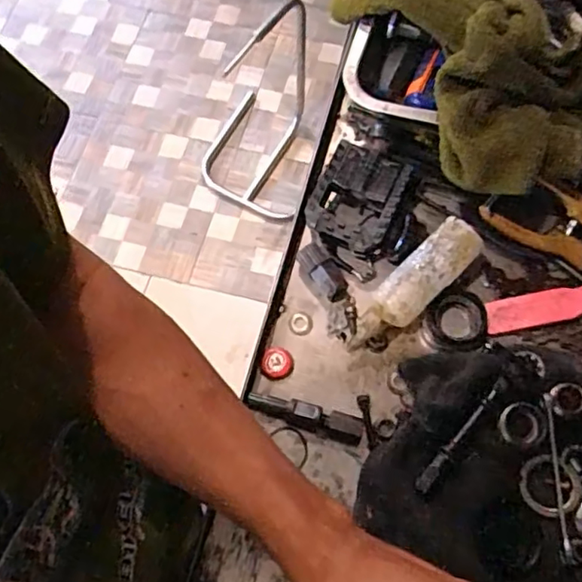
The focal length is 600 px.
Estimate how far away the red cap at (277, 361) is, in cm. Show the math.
Edges: (276, 346), (276, 381)
Actual size ≈ 2.9 cm
Apparent size = 381 − 346 = 35 px
Depth = focal length × actual size / apparent size = 600 × 2.9 / 35 = 49.7 cm
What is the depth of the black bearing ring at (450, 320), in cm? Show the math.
Edges: (423, 321), (487, 321)
Actual size ≈ 5.4 cm
Apparent size = 487 − 423 = 64 px
Depth = focal length × actual size / apparent size = 600 × 5.4 / 64 = 50.6 cm
